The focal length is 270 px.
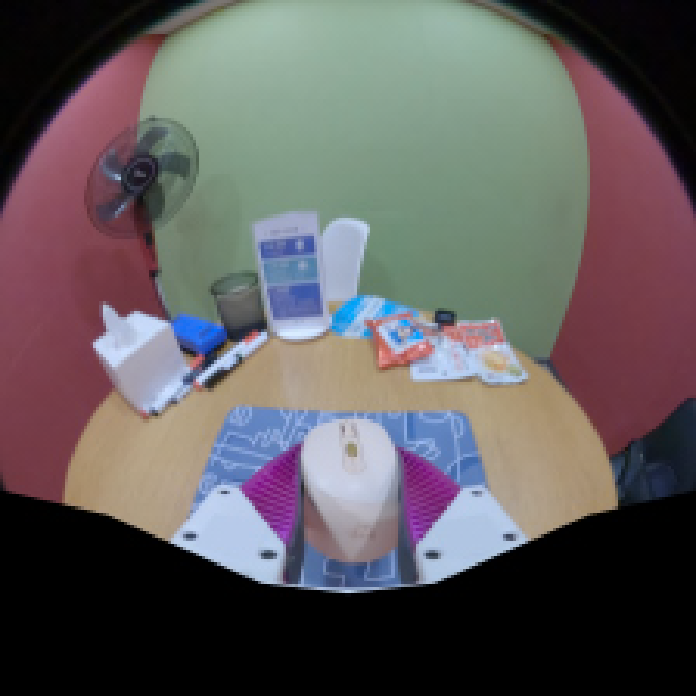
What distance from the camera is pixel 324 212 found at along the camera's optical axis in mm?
1045

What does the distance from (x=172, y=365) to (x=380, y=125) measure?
1088 millimetres

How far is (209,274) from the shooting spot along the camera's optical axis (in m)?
1.217

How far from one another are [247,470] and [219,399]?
0.130 metres

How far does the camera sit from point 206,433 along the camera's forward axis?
0.297m

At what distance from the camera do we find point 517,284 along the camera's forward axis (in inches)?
46.04

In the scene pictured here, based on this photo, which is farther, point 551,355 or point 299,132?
point 551,355

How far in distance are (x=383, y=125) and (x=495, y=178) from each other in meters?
0.529

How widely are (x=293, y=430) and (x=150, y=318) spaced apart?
298 mm

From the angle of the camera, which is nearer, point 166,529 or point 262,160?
point 166,529

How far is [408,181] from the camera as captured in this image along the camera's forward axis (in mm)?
947

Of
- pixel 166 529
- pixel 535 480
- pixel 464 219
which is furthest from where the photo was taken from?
pixel 464 219

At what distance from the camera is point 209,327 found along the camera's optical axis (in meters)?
0.425

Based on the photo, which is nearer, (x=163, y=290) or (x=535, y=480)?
(x=535, y=480)

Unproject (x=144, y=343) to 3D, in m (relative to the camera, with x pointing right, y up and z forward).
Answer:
(-0.283, 0.005, 0.298)

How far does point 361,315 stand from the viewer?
1.659ft

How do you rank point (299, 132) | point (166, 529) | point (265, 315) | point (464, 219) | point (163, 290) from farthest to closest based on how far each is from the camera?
point (163, 290)
point (464, 219)
point (299, 132)
point (265, 315)
point (166, 529)

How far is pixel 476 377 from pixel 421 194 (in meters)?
0.919

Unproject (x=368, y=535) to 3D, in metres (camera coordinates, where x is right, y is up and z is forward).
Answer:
(0.010, -0.097, 0.115)

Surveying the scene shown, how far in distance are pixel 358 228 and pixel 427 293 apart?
589 millimetres

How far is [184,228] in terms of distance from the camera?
41.61 inches

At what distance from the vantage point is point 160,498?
21.2 centimetres

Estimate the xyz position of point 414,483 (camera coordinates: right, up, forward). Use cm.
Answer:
(3.0, -6.2, 11.0)
